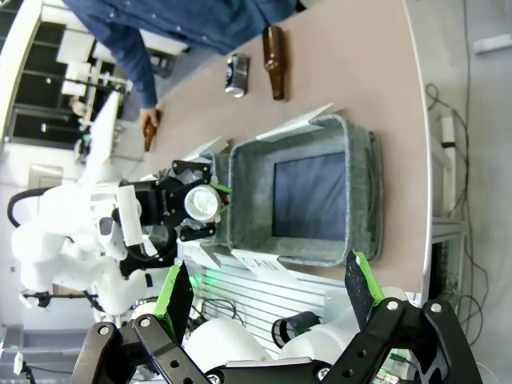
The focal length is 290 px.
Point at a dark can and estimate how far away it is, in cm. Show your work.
Position in the image: (235, 75)
Edges: (226, 74), (248, 76)
Apparent span = √((248 − 226)² + (76 − 74)²) = 22 px
Actual span ≈ 5.8 cm
Depth = focal length × actual span / apparent span = 290 × 5.8 / 22 = 76.5 cm
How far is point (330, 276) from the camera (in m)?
0.512
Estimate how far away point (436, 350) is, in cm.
7.7
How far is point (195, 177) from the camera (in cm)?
43.7
